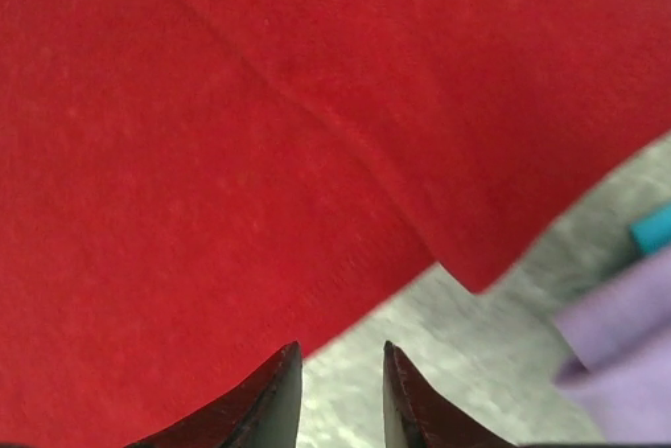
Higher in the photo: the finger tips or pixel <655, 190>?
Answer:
pixel <655, 190>
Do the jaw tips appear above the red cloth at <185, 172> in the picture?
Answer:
no
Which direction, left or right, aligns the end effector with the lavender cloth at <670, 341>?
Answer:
right
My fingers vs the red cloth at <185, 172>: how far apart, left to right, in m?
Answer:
0.054 to the left
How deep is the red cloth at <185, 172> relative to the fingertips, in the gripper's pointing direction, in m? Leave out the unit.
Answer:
0.062
